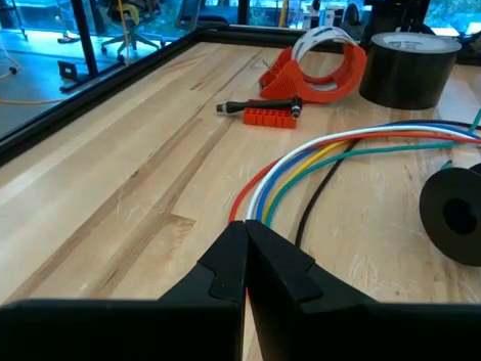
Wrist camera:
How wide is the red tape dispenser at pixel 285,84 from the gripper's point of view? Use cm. 11.9 cm.
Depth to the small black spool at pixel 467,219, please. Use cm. 22.4 cm.
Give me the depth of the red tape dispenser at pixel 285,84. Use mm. 439 mm.
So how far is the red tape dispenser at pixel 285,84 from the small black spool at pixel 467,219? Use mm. 274 mm.
